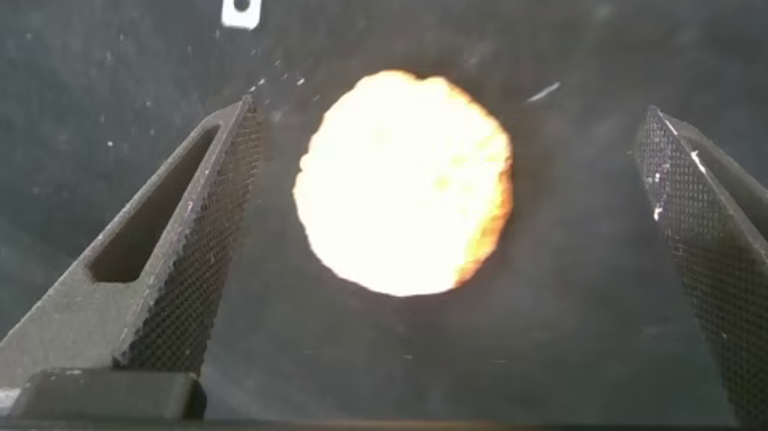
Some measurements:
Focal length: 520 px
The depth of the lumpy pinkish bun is 6.7 inches.
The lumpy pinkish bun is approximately 3.0 inches in width.
